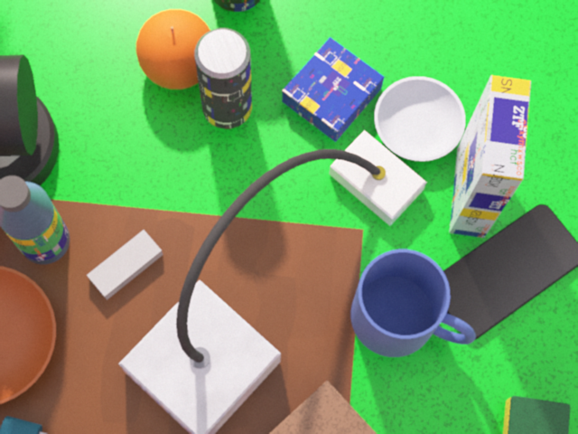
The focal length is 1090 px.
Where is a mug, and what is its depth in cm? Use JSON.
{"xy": [404, 305], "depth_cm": 109.2}
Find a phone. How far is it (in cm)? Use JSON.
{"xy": [510, 268], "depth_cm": 110.1}
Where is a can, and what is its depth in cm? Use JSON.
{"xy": [224, 78], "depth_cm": 102.6}
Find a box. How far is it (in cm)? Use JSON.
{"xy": [490, 156], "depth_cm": 95.2}
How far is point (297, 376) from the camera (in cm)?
107.2
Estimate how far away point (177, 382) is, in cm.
101.9
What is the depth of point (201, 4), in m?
1.194
